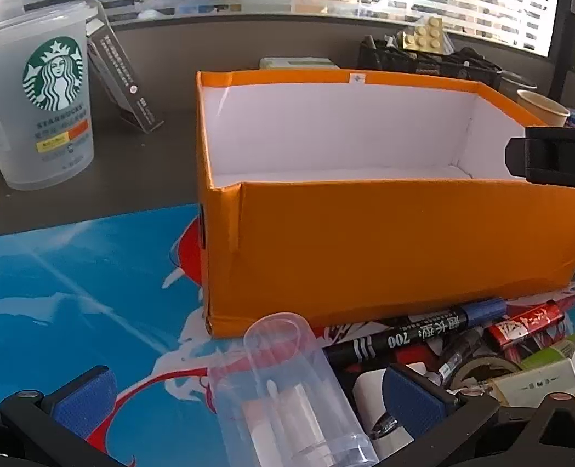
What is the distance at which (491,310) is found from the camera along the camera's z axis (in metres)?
0.25

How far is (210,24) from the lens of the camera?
0.47 metres

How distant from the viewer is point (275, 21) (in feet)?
1.59

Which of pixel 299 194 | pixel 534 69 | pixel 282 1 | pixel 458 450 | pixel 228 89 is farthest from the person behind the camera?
pixel 534 69

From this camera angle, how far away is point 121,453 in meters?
0.17

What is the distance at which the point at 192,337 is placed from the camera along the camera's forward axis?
23.3 centimetres

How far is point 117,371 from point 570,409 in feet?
0.71

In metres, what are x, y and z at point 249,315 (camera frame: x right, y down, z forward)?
(-0.021, 0.046, 0.226)

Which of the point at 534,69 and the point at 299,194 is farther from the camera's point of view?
the point at 534,69

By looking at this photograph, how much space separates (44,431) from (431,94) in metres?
0.40

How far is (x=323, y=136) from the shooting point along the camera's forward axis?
38.1cm

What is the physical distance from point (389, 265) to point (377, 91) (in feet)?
0.68

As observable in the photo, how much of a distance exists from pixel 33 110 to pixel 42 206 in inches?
3.62

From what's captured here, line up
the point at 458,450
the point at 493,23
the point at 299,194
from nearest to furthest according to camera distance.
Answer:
the point at 458,450 < the point at 299,194 < the point at 493,23

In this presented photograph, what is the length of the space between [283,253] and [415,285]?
87mm

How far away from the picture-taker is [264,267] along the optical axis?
0.679 feet

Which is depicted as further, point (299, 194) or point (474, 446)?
point (299, 194)

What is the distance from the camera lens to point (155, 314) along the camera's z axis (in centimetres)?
24.4

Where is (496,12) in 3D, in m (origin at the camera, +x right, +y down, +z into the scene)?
(0.340, -0.358, 0.523)

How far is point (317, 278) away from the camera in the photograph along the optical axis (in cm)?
21.7

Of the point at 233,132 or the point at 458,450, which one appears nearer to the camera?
the point at 458,450

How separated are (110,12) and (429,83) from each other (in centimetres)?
38.9

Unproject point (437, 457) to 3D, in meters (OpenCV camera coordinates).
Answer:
(0.030, 0.042, 0.066)
